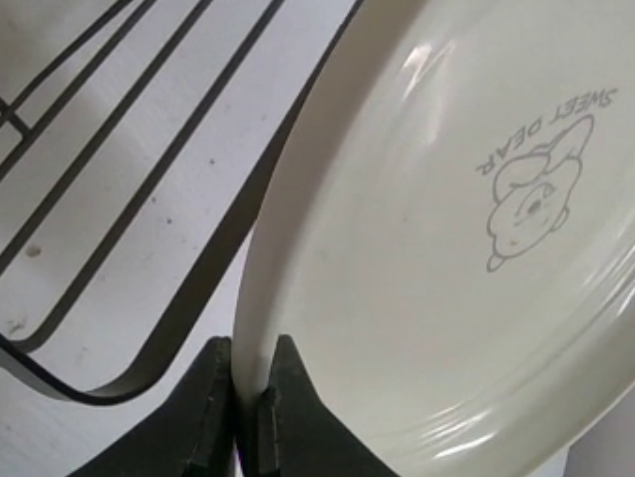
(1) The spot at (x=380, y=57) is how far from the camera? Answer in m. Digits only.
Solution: 0.102
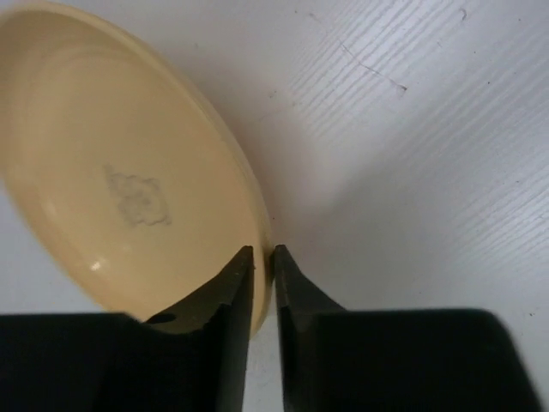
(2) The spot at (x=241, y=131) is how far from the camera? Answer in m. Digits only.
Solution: 0.185
